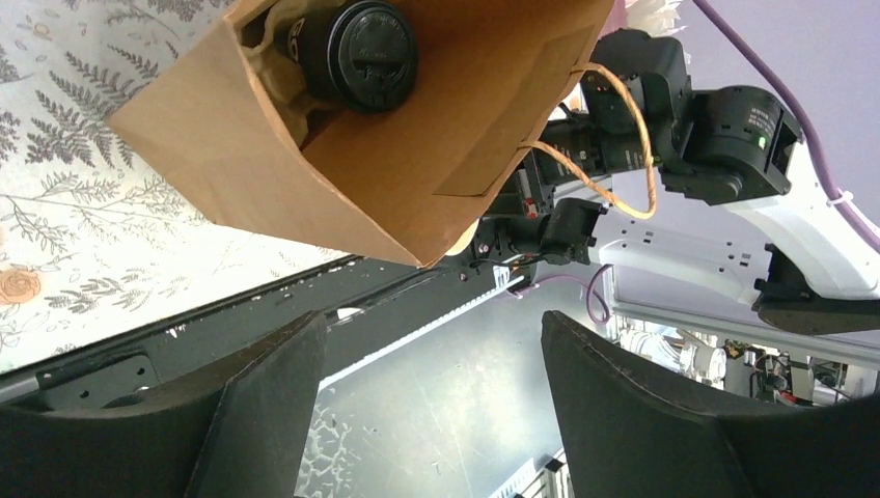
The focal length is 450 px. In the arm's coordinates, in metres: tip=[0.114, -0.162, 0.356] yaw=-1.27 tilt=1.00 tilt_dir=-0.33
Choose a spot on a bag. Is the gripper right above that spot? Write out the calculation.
Bag: pixel (374, 186)
Spot straight below the gripper: (181, 238)
Gap right in the picture: about 0.082 m
Gap up in the picture: about 0.045 m
Picture right, in the arm's axes = (cos(yaw), sin(yaw)) = (cos(-1.27), sin(-1.27)) = (0.296, -0.955)
Picture up, in the arm's axes = (-sin(yaw), cos(yaw)) = (0.955, 0.296)
Move = gap right * picture right + gap up * picture up = 0.082 * (0.296, -0.955) + 0.045 * (0.955, 0.296) = (0.067, -0.065) m
Goal = tip + move = (0.114, -0.162) + (0.067, -0.065) = (0.181, -0.227) m
Length of the move = sqrt(0.067^2 + (-0.065)^2) = 0.093 m
Lined up (within 0.02 m)? 0.093 >= 0.02, so no
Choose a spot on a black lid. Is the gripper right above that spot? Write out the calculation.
Black lid: pixel (374, 52)
Spot straight below the gripper: (181, 238)
Gap right in the picture: about 0.119 m
Gap up in the picture: about 0.155 m
Picture right, in the arm's axes = (cos(yaw), sin(yaw)) = (cos(-1.27), sin(-1.27)) = (0.296, -0.955)
Picture up, in the arm's axes = (-sin(yaw), cos(yaw)) = (0.955, 0.296)
Move = gap right * picture right + gap up * picture up = 0.119 * (0.296, -0.955) + 0.155 * (0.955, 0.296) = (0.183, -0.068) m
Goal = tip + move = (0.114, -0.162) + (0.183, -0.068) = (0.297, -0.230) m
Length of the move = sqrt(0.183^2 + (-0.068)^2) = 0.195 m
Lined up (within 0.02 m)? 0.195 >= 0.02, so no
